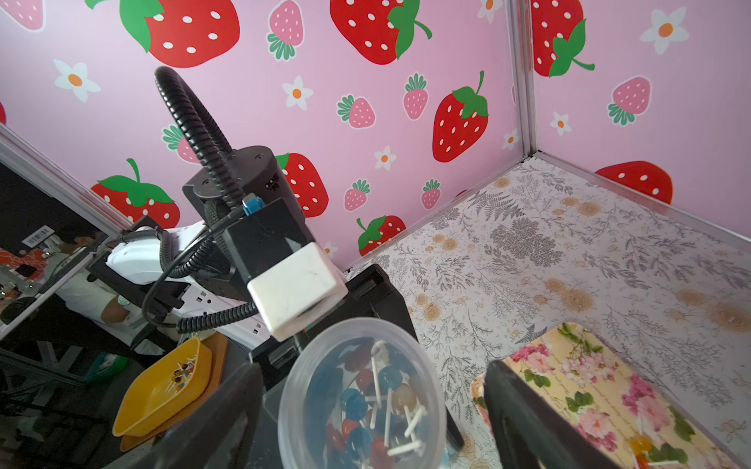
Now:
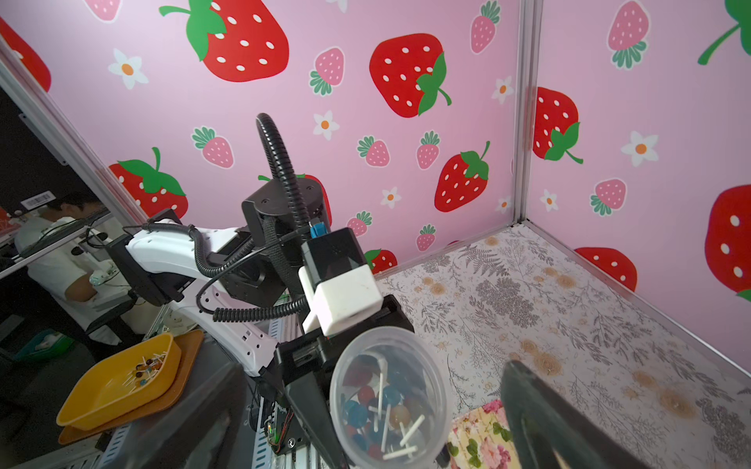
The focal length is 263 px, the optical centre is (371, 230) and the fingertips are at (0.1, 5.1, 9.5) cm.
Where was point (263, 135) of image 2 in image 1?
[163, 99]
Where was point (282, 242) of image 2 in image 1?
[218, 229]
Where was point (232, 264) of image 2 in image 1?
[193, 260]
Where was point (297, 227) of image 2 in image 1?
[231, 209]
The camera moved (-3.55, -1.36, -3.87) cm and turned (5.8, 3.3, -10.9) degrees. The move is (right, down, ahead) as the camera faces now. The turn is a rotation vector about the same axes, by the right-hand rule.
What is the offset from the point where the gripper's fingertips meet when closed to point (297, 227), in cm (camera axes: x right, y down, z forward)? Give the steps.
Same point in image 1: (231, 209)
Lens distortion: small
With the camera's turn undone = (231, 209) rotated by (-5.8, -3.3, 10.9) degrees = (216, 207)
Shift in x = 216 - 297 = -81 px
Pixels from centre = 216 - 371 = -155 px
Depth = (focal length * move right - pixels from centre * move ahead) / shift = (263 * (-3.55) - (-155) * (-3.87)) / (-81) = (-933.65 - 599.85) / (-81) = -1533.5 / (-81) = 18.9 cm
Right of the camera = (x - centre x) * depth / focal length = (297 - 371) * 18.9 / 263 = -5.3 cm
Down from the camera = (y - centre y) * depth / focal length = (227 - 230) * 18.9 / 263 = -0.2 cm
From the fingertips = (right, down, depth) - fingertips = (-5.3, -0.2, 18.9) - (0.1, 5.1, 9.5) = (-5.4, -5.3, 9.4) cm
Between the fingers? no
